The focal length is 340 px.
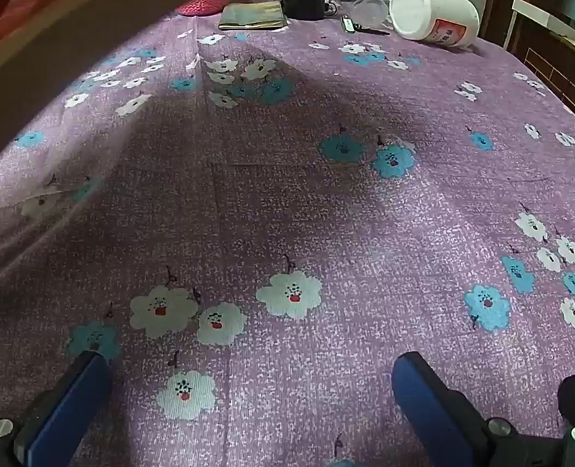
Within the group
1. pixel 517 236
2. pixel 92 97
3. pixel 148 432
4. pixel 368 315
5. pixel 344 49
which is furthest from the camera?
pixel 344 49

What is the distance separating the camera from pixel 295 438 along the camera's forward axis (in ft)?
0.315

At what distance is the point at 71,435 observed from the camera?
0.066 meters

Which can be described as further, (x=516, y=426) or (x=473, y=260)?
(x=473, y=260)

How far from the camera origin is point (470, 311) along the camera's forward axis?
13.2 centimetres

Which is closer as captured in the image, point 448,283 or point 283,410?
point 283,410

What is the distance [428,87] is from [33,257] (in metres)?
0.330

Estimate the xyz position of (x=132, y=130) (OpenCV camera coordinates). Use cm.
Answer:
(-9.6, -6.7, 19.0)

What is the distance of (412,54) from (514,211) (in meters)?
0.250

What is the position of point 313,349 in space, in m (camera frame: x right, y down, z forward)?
(0.010, 0.042, 0.117)

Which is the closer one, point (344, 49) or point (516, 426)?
point (516, 426)

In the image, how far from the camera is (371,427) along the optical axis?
0.100 metres

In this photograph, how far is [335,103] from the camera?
22.8cm

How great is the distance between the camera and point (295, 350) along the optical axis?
11.7 centimetres

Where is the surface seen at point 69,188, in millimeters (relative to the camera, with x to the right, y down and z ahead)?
(-119, -27, 157)

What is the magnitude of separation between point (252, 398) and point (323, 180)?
11.4 cm

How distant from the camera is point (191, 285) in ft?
0.425

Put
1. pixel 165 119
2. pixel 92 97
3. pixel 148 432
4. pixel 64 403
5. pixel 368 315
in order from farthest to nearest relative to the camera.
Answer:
pixel 92 97, pixel 165 119, pixel 368 315, pixel 148 432, pixel 64 403

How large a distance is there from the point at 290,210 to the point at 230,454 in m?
0.109

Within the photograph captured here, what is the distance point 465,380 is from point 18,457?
148 millimetres

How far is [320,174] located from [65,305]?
0.140m

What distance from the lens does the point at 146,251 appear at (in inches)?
5.42

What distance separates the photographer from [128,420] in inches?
3.63
